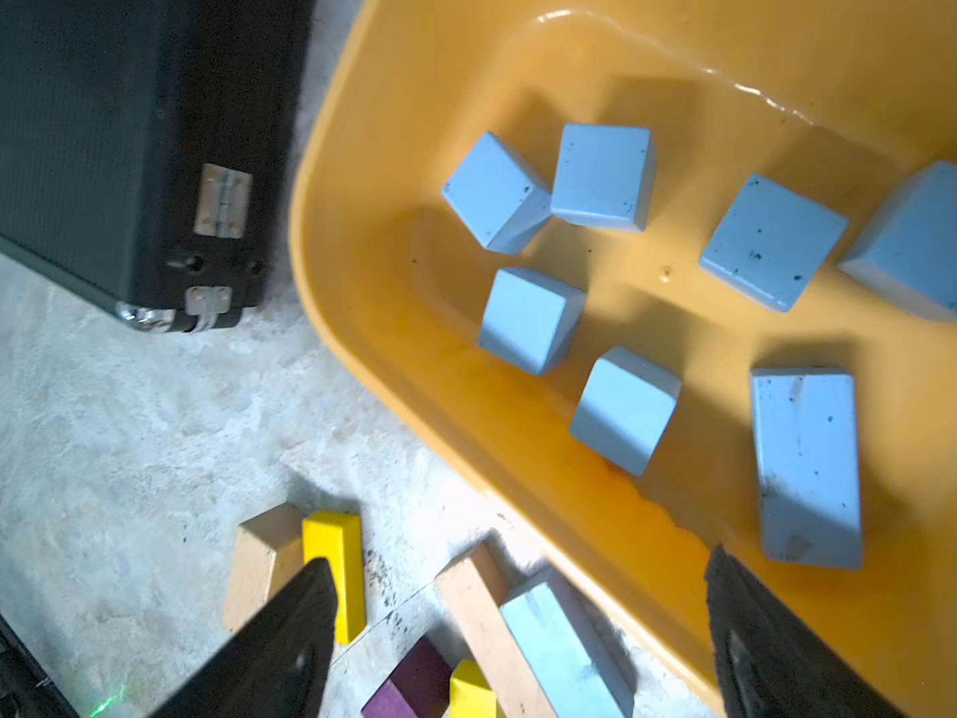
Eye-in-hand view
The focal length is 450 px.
Operator: Does the end effector need a leftward or rightward shift to align with the blue block seen at [775, 238]?
Robot: Confirmed: right.
Operator: In your own frame, how far and which ways do you need to move to touch the blue cube seen at [604, 179]?
Robot: 3.1 centimetres right, 6.0 centimetres up and 9.7 centimetres forward in the hand's frame.
Operator: distance from camera to the blue brick seen at [806, 417]?
Robot: It's about 14.8 centimetres away.
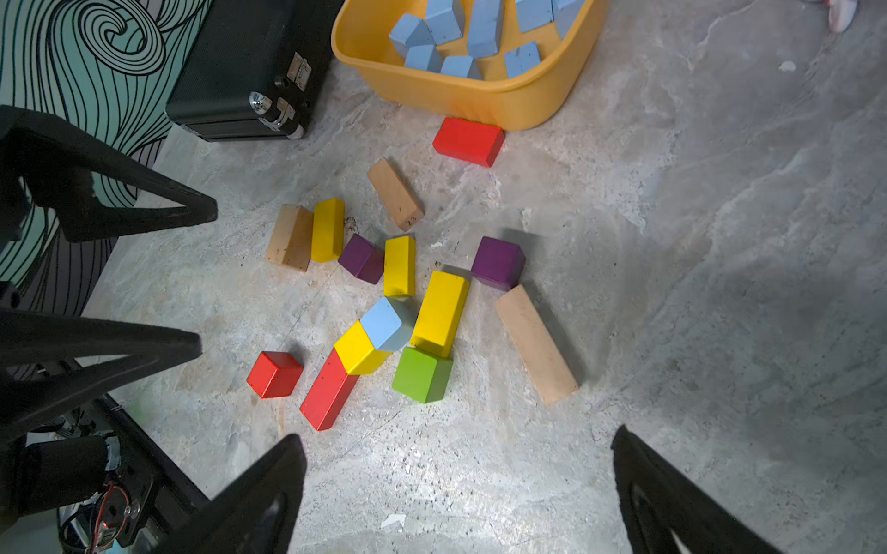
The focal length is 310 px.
Operator: Does the end effector need a leftward or rightward shift to align with the red brick seen at [469, 141]?
Robot: Confirmed: right.
Operator: In your own frame, how far and which ways do you need to move to touch the yellow bin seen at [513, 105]?
Robot: 4.4 centimetres right, 8.9 centimetres up and 20.1 centimetres forward in the hand's frame.
Operator: distance from camera to the red brick seen at [469, 141]?
Robot: It's about 27.8 centimetres away.
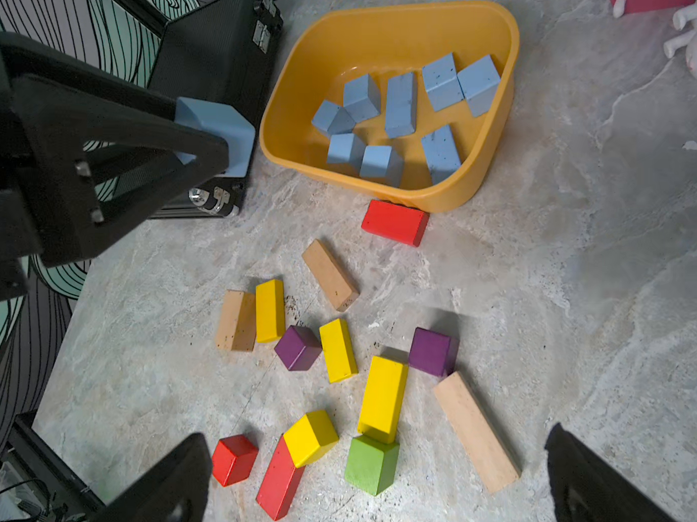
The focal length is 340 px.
Operator: Does the end effector need a leftward or rightward shift to align with the yellow bin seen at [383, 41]?
Robot: Confirmed: right.
Operator: distance from camera to the yellow bin?
Robot: It's about 35.7 centimetres away.
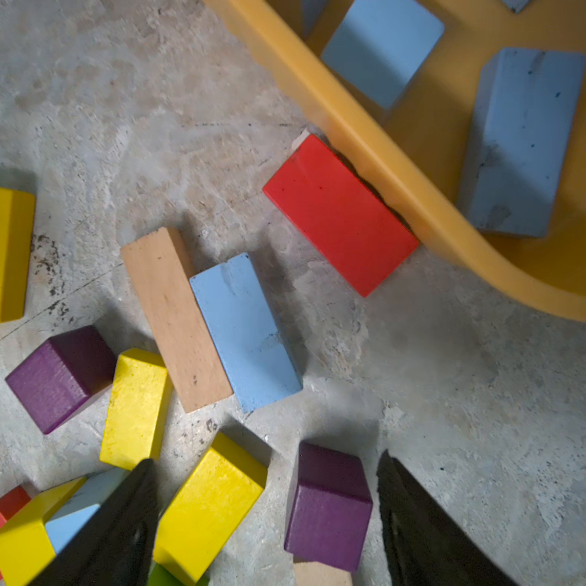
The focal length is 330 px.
Operator: Does the end effector need a leftward or rightward shift to align with the blue brick seen at [387, 35]?
Robot: Confirmed: right.
Operator: distance from camera to the blue brick seen at [387, 35]?
Robot: It's about 10.9 centimetres away.
